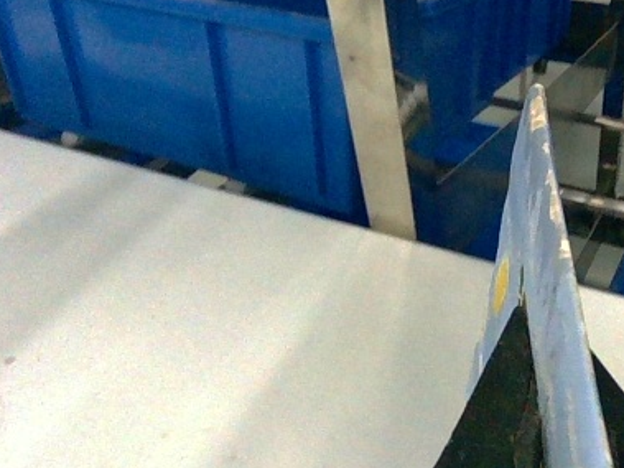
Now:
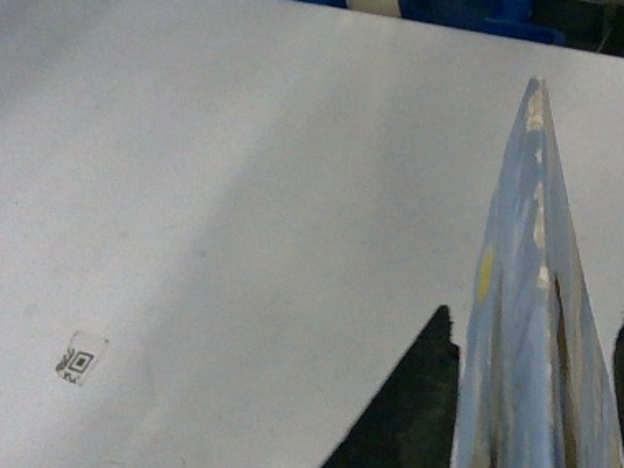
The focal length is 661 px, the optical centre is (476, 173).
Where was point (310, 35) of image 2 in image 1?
[337, 251]
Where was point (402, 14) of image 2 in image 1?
[418, 235]
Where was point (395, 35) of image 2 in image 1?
[411, 257]
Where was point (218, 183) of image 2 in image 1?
[249, 389]
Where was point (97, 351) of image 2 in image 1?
out of view
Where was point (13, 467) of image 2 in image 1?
out of view
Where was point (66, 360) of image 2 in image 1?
out of view
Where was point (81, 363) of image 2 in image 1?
out of view
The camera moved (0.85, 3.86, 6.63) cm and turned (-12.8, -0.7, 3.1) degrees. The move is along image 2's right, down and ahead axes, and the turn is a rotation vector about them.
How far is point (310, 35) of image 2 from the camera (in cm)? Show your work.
In image 1: (337, 251)
Lens distortion: small
Corrected for the turn = (337, 251) rotated by (12.8, 0.7, -3.1) degrees = (346, 110)
Disparity in y = 110 - 35 = 75 px
Pixels from centre = 110 - 173 = -63 px
Depth = (focal length * move down - pixels from centre * move ahead) / disparity = (661 * 3.86 - (-63) * 6.63) / 75 = (2551.46 - (-417.69)) / 75 = 2969.15 / 75 = 39.6 cm
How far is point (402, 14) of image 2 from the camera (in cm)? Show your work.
In image 1: (418, 235)
Lens distortion: small
Corrected for the turn = (418, 235) rotated by (12.8, 0.7, -3.1) degrees = (425, 90)
Disparity in y = 90 - 14 = 76 px
Pixels from centre = 90 - 173 = -83 px
Depth = (focal length * move down - pixels from centre * move ahead) / disparity = (661 * 3.86 - (-83) * 6.63) / 76 = (2551.46 - (-550.29)) / 76 = 3101.75 / 76 = 40.8 cm
